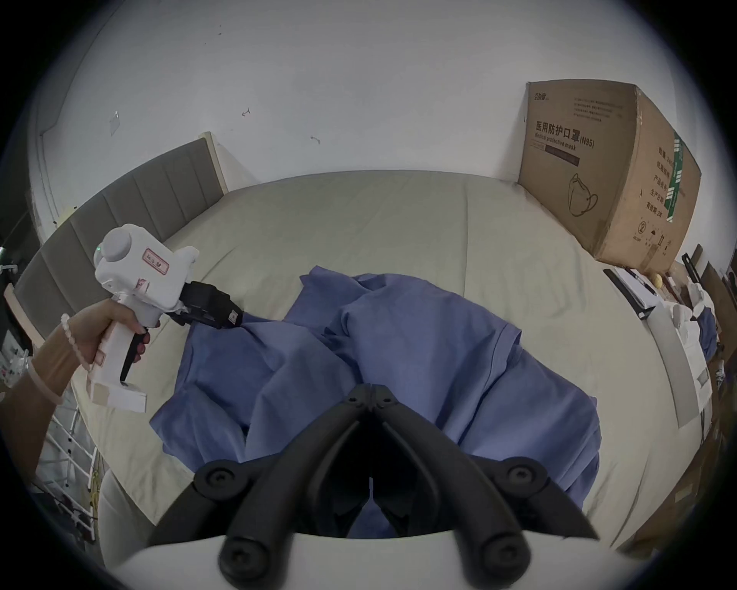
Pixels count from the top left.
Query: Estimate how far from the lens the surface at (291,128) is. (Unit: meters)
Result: 0.749
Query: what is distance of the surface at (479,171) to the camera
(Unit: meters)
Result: 0.784
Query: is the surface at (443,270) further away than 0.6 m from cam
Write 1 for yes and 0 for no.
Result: 0
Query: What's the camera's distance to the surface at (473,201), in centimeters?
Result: 54.6
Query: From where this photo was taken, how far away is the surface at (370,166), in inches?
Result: 33.6
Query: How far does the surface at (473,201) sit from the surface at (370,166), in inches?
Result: 20.4
